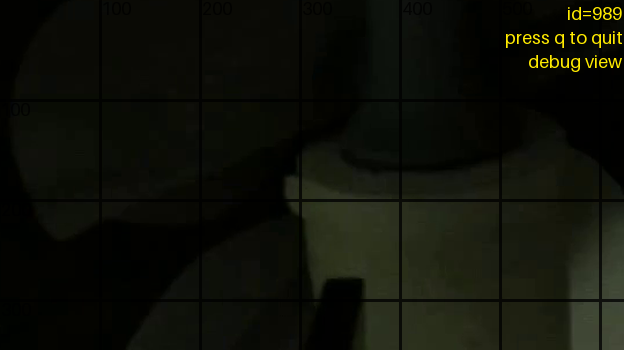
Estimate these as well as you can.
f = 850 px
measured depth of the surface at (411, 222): 0.176 m.
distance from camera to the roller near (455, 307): 0.183 m.
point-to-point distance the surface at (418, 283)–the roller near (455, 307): 0.010 m.
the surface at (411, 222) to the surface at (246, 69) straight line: 0.053 m.
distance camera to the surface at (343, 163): 0.191 m.
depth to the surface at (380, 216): 0.178 m.
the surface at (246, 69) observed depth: 0.197 m.
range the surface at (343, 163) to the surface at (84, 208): 0.061 m.
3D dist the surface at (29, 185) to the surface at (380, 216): 0.080 m.
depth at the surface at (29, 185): 0.199 m.
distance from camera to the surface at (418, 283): 0.182 m.
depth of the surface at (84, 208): 0.204 m.
